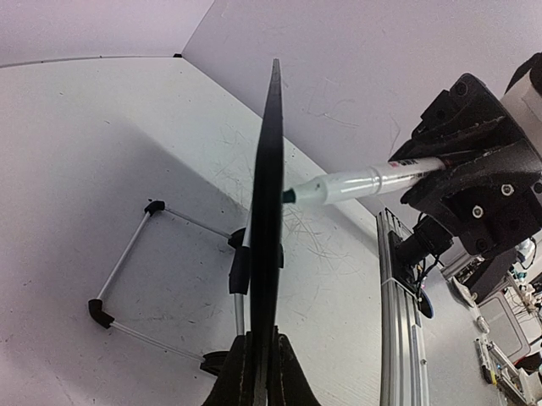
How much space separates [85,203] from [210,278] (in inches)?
5.97

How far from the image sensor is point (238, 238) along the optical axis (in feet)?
1.14

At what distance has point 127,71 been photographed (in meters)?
0.49

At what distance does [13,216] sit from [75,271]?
0.08 metres

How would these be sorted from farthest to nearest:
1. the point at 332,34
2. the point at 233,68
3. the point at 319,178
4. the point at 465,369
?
the point at 233,68
the point at 332,34
the point at 465,369
the point at 319,178

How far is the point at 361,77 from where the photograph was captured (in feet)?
2.13

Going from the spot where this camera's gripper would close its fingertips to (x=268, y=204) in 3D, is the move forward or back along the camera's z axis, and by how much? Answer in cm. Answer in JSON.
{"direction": "back", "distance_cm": 3.4}

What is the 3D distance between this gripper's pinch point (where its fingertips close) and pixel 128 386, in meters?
0.15

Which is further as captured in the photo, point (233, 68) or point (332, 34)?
point (233, 68)

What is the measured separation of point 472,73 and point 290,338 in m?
0.73

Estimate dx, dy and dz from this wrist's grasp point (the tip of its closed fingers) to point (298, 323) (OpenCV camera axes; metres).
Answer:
(0.041, 0.096, 0.223)

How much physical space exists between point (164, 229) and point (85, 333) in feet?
0.48

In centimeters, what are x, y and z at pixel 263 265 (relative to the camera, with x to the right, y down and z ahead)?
(0.0, 1.4, 6.0)

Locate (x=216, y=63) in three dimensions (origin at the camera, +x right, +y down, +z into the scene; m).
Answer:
(-0.133, -0.376, 0.744)

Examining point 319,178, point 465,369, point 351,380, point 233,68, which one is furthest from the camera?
point 233,68

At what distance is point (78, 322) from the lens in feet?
0.57

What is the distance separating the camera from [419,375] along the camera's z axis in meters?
0.34

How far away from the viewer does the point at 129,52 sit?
569 mm

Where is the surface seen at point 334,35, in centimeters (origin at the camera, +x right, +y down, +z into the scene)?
(17.8, -40.7, 62.9)

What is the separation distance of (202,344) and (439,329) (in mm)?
547

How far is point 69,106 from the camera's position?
330mm

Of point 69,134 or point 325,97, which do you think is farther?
point 325,97

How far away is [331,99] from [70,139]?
0.60 meters

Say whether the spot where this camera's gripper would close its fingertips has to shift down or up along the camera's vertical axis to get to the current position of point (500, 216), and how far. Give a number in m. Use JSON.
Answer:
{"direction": "up", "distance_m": 0.041}

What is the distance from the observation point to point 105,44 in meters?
0.49

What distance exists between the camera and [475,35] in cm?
50.9
